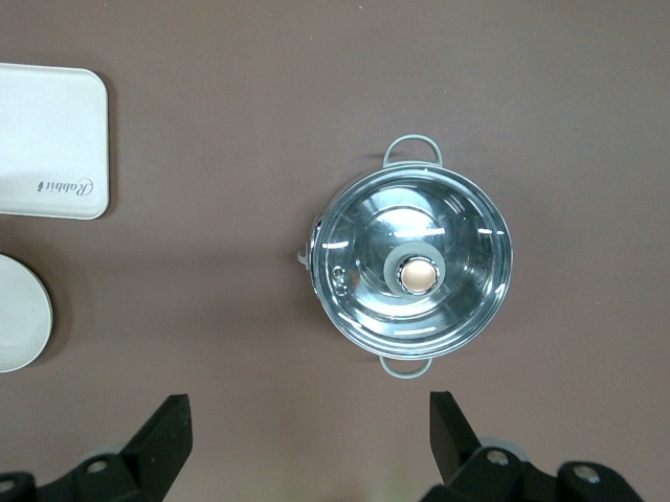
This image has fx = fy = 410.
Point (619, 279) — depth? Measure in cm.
61.8
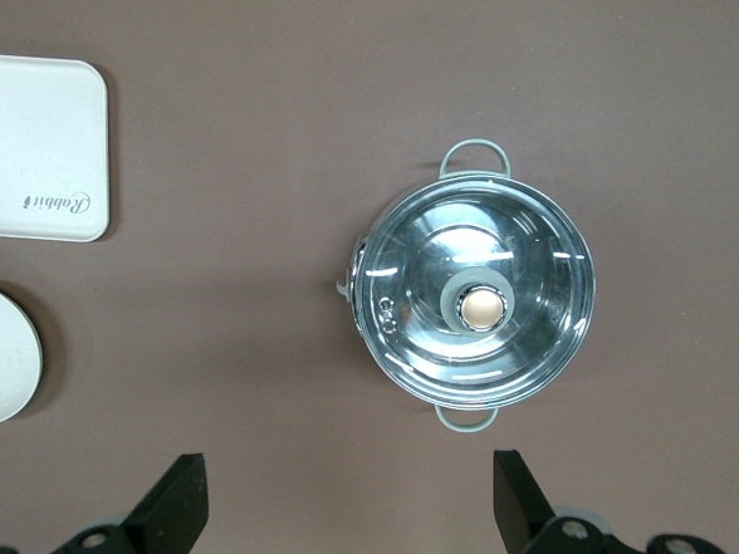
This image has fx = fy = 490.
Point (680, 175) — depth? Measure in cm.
58.4
